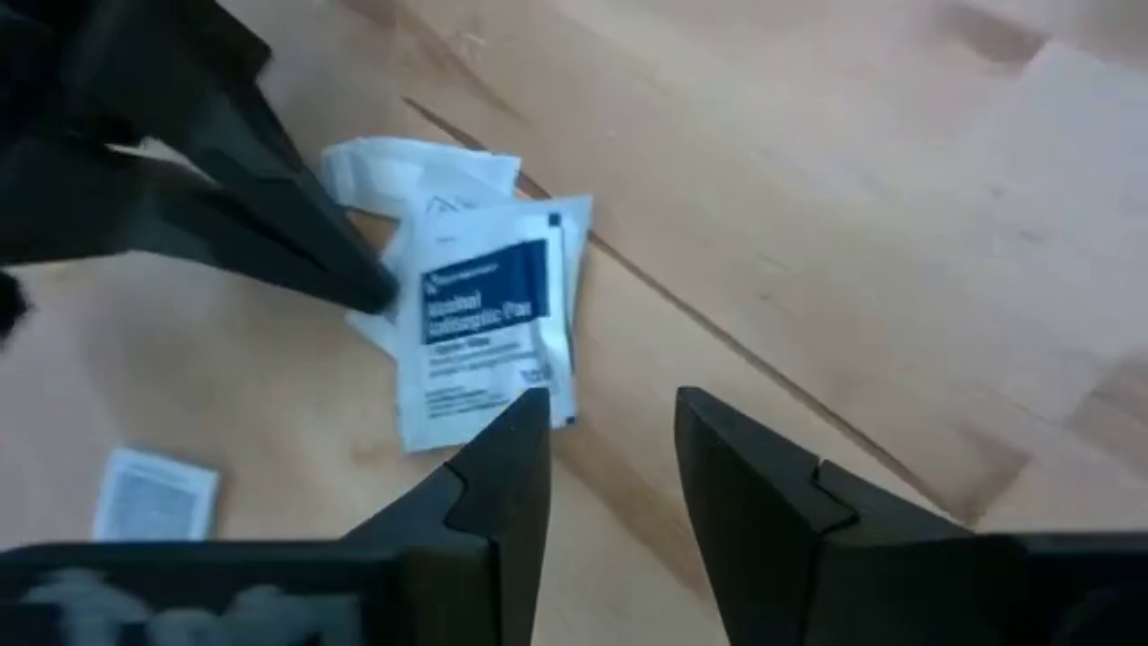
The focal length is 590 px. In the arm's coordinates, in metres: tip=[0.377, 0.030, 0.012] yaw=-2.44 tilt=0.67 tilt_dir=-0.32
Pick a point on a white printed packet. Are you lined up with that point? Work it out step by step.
White printed packet: pixel (485, 349)
Where the gripper would land if lowered vertically: (653, 423)
Gap right in the picture ≈ -0.040 m
Gap up in the picture ≈ 0.017 m
Picture right, in the arm's axes = (cos(yaw), sin(yaw)) = (cos(-2.44), sin(-2.44)) = (-0.764, -0.645)
Picture up, in the arm's axes = (-sin(yaw), cos(yaw)) = (0.645, -0.764)
Move = gap right × picture right + gap up × picture up = -0.040 × (-0.764, -0.645) + 0.017 × (0.645, -0.764) = (0.042, 0.013) m
Goal = tip + move = (0.377, 0.030) + (0.042, 0.013) = (0.419, 0.043) m
Distance to move = √(0.042² + 0.013²) = 0.044 m
Lined up (within 0.02 m)? 0.044 ≥ 0.02, so no
